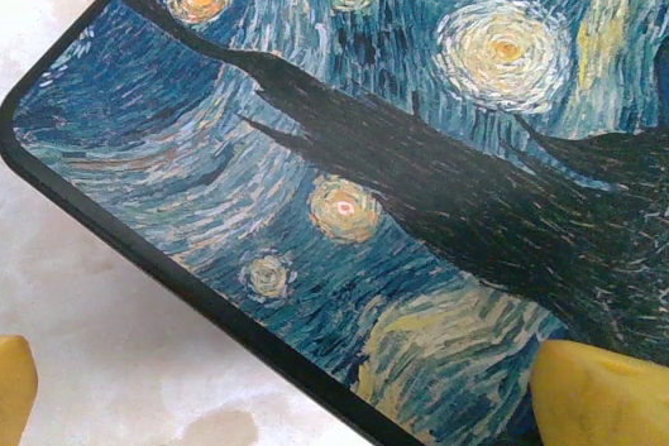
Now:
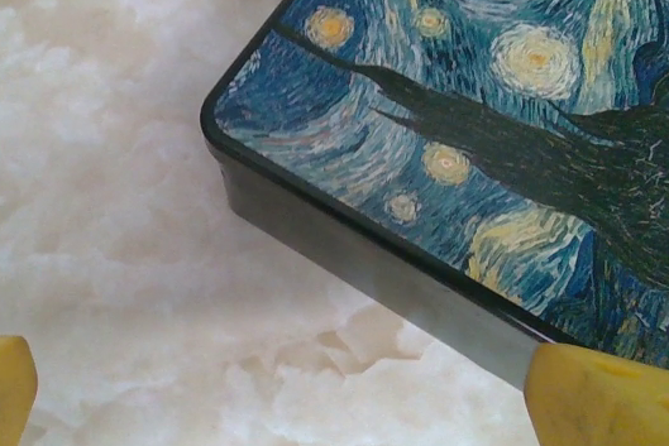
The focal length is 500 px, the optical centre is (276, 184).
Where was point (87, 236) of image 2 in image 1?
out of view
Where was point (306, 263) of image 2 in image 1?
[137, 350]
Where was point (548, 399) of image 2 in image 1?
on the gripper
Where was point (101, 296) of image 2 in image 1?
out of view
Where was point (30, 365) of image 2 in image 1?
on the gripper
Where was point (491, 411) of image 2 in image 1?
out of view
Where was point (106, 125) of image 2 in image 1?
out of view
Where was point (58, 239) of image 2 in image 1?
out of view
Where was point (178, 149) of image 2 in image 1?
out of view
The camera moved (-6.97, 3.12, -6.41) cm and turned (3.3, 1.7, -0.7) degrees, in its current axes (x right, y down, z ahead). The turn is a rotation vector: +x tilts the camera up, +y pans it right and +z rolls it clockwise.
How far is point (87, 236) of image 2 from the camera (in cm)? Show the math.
Same point in image 1: out of view, so can't triangulate
Depth ≈ 23.8 cm
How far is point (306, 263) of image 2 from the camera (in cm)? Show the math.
Same point in image 1: (137, 350)
Lens distortion: small
Corrected for the turn = (137, 350) rotated by (-3.3, -1.7, 0.7) degrees = (115, 382)
Shift in x = 115 - 306 = -191 px
Pixels from centre = 115 - 276 = -161 px
Depth = (focal length * move right - pixels from centre * move ahead) / shift = (500 * (-6.97) - (-161) * (-6.41)) / (-191) = (-3485 - 1032.01) / (-191) = -4517.01 / (-191) = 23.6 cm
